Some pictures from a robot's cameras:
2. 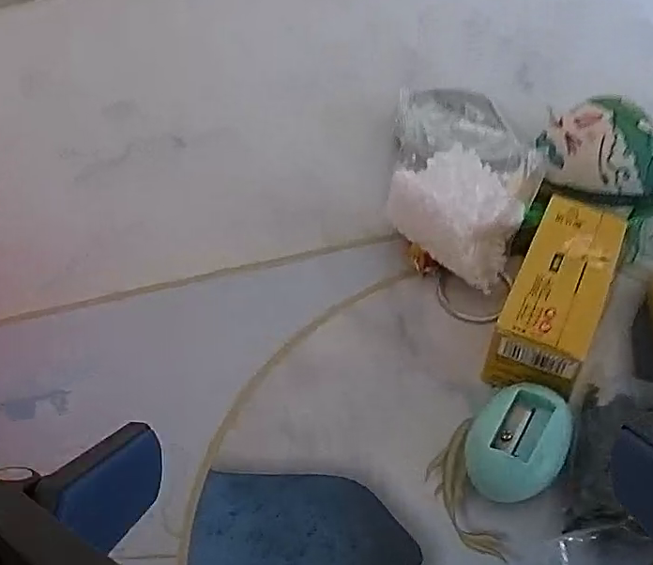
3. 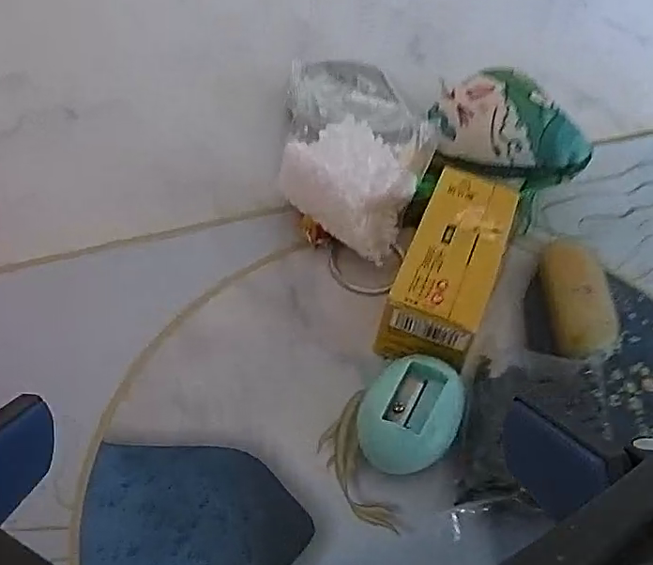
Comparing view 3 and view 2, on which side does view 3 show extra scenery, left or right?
Right
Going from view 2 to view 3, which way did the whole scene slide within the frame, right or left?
Left
